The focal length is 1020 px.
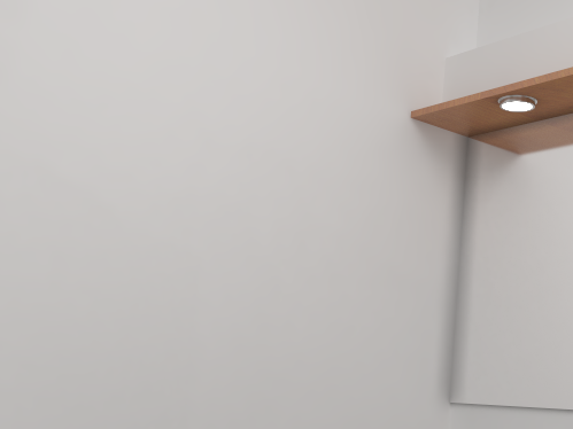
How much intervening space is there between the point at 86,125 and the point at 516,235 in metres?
1.38

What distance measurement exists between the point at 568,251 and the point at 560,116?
1.40ft

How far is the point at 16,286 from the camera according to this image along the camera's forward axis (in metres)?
2.44

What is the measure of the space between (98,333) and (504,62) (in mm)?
1522

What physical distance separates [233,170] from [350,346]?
0.65m

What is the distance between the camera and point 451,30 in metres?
3.45

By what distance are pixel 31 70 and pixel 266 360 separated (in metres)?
1.02

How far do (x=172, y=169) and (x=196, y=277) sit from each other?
0.98 feet

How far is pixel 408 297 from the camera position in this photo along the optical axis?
10.5ft

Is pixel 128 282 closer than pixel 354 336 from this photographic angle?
Yes

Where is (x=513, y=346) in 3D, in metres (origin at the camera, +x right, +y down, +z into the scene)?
(0.69, 0.40, 3.09)

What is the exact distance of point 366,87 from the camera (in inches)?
126

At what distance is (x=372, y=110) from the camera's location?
3194 millimetres

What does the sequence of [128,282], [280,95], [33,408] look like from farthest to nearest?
1. [280,95]
2. [128,282]
3. [33,408]

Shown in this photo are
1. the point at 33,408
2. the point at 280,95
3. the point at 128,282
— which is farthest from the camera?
the point at 280,95

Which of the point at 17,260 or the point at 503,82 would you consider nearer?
the point at 17,260

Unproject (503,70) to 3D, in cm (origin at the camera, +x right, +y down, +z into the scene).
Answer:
(67, -44, 319)

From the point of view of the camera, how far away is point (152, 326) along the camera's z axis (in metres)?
2.65

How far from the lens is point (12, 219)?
96.5 inches

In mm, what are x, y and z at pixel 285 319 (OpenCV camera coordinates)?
(-4, 301, 2908)

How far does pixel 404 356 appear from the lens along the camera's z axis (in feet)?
10.4

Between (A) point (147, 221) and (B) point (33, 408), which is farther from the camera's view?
(A) point (147, 221)

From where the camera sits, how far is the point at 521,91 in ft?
9.69
